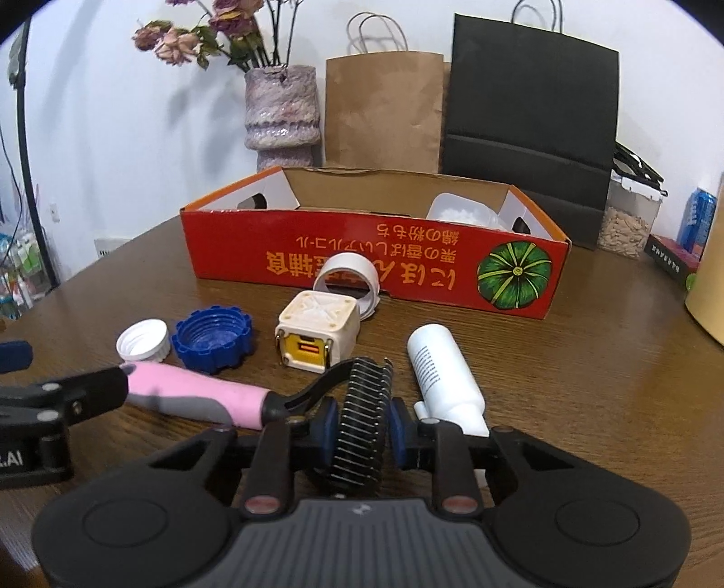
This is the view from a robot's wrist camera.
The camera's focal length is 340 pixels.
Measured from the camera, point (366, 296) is 249 mm away.
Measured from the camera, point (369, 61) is 424 mm away.
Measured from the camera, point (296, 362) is 200 mm away.
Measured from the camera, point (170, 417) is 167 mm away.
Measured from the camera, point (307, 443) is 91 mm away.
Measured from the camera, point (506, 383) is 197 mm away.
